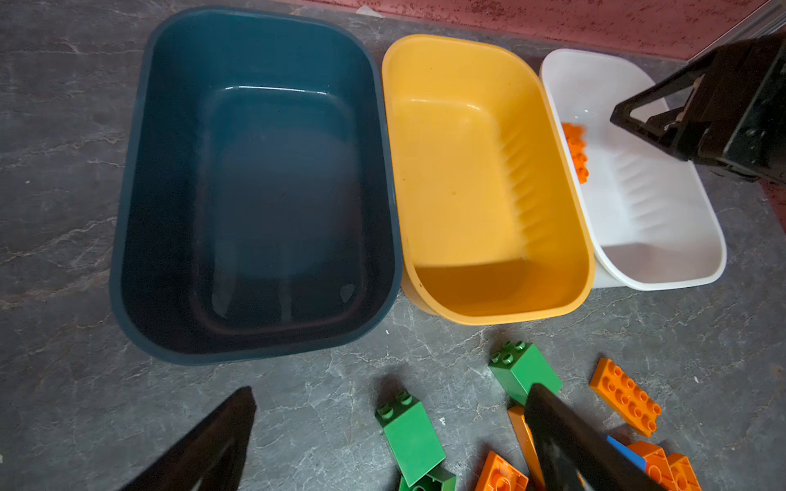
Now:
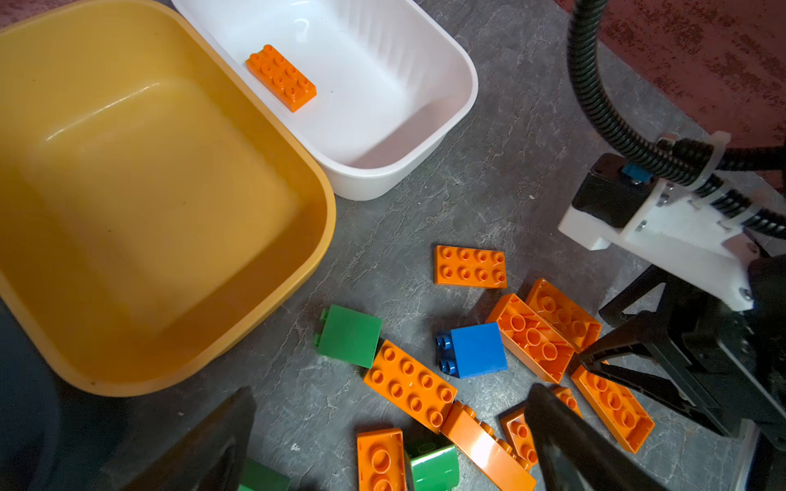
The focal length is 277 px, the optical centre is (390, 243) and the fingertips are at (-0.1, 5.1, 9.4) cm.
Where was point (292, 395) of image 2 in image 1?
[457, 381]
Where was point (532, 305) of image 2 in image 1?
[666, 470]
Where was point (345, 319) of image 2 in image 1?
[539, 363]
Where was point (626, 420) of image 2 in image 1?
out of view
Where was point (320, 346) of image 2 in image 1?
[510, 368]
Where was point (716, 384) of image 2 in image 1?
out of view
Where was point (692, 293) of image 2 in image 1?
out of view
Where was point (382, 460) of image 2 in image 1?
[501, 486]
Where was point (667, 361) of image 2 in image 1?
out of view
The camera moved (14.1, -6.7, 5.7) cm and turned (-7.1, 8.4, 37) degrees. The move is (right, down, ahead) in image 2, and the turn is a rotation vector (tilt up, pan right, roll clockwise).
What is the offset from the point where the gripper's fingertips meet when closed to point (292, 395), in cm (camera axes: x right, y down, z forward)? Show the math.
Match in image 1: (457, 381)
Lens distortion: small
Without the rotation = (457, 381) rotated by (7.1, -8.4, -37) degrees = (469, 289)
Parallax in x = 469 − 292 = 177 px
Pixels from centre = 469 − 390 = 79 px
Depth = (focal length × move right − pixels from centre × move ahead) / parallax = (277 × 14.1 − 79 × 5.7) / 177 = (3905.7 − 450.3) / 177 = 3455.4 / 177 = 19.5 cm
Right of the camera ≈ -6.9 cm
Down from the camera ≈ 10.0 cm
Offset = (right, down, depth) − fingertips = (-6.9, 10.0, 19.5) − (-0.1, 5.1, 9.4) = (-6.8, 4.9, 10.1) cm
Between the fingers? no
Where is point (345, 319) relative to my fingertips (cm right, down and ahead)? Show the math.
Match in image 1: (539, 363)
Lens distortion: small
Without the rotation = (539, 363) rotated by (7.1, -8.4, -37) degrees = (517, 230)
Parallax in x = 517 − 345 = 172 px
Pixels from centre = 517 − 390 = 127 px
Depth = (focal length × move right − pixels from centre × move ahead) / parallax = (277 × 14.1 − 127 × 5.7) / 172 = (3905.7 − 723.9) / 172 = 3181.8 / 172 = 18.5 cm
Right of the camera ≈ -3.0 cm
Down from the camera ≈ 4.8 cm
Offset = (right, down, depth) − fingertips = (-3.0, 4.8, 18.5) − (-0.1, 5.1, 9.4) = (-2.9, -0.3, 9.1) cm
Between the fingers? no
